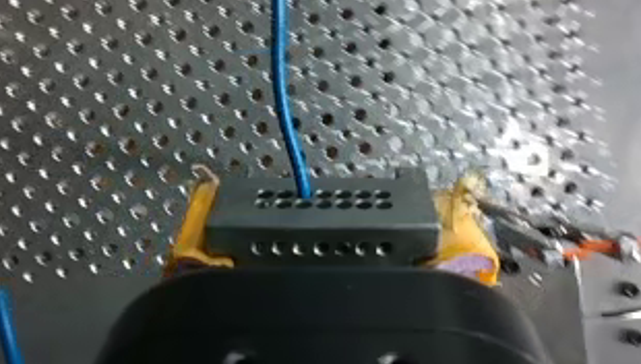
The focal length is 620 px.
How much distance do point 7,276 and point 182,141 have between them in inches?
5.26

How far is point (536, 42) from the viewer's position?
0.369 metres

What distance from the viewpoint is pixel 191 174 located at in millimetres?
372

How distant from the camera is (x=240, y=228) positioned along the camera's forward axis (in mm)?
115

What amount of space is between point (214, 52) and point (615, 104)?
0.242 meters

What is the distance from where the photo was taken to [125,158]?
37.1 cm

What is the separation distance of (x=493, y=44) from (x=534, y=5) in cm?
3.4

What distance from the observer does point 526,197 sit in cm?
37.6

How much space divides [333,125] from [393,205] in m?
0.254

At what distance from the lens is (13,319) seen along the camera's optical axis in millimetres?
378

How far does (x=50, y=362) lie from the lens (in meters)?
0.381

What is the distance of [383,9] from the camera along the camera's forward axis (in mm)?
368

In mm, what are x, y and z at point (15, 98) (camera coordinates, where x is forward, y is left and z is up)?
(367, 180, 50)

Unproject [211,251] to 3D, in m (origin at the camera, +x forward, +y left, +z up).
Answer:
(0.118, 0.021, -0.013)

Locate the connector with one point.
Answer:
(317, 220)
